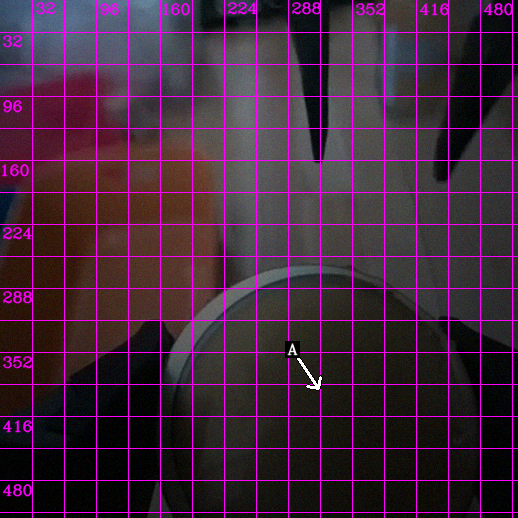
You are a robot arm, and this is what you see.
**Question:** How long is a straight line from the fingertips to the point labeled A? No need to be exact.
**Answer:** 1 in

